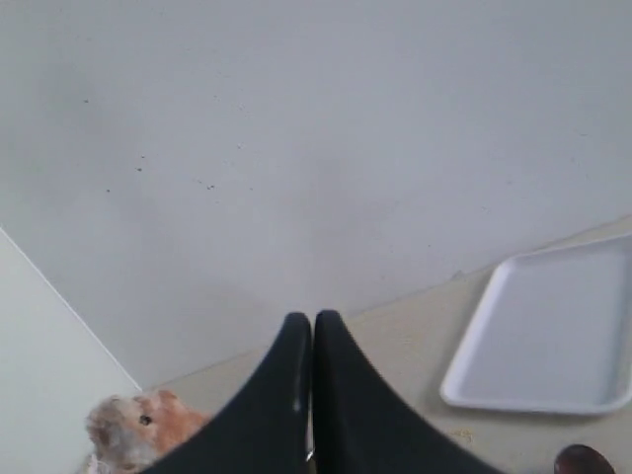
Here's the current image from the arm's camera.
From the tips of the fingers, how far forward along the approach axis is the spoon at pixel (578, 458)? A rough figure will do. To be level with the spoon at pixel (578, 458), the gripper must still advance 0.19 meters.
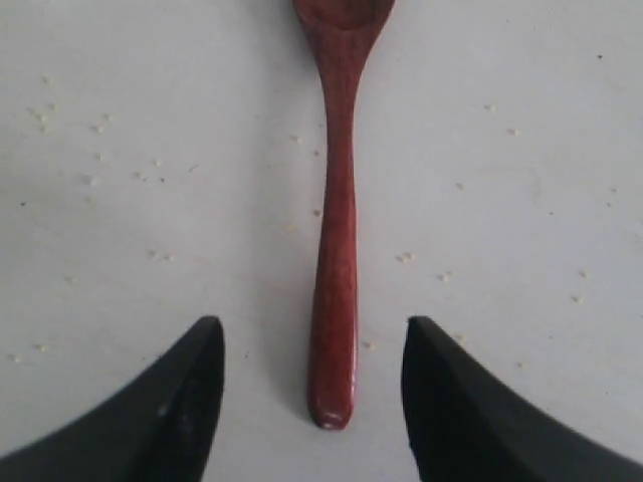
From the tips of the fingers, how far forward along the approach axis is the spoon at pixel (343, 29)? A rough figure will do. To be level with the spoon at pixel (343, 29), the gripper must still advance 0.09 meters.
